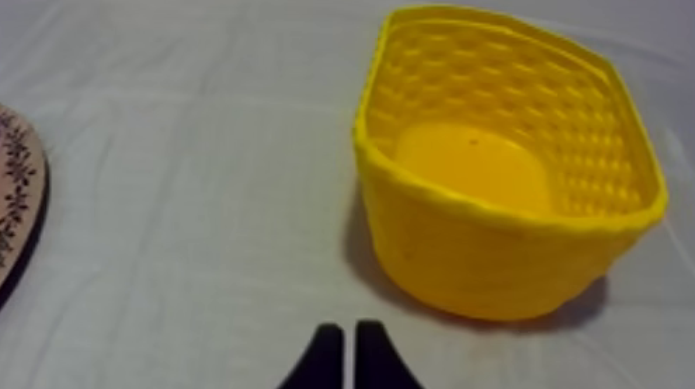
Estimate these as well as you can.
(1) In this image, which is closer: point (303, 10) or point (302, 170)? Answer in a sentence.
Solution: Point (302, 170) is nearer the lens.
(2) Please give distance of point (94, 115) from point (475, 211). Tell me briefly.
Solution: Straight line: 32.7 cm.
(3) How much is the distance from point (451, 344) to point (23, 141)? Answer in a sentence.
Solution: My estimate is 34.1 cm.
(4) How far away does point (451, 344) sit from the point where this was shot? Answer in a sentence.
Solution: The camera is 30.2 cm from point (451, 344).
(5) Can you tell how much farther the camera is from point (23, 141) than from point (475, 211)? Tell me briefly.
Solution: Just about 12.9 cm.
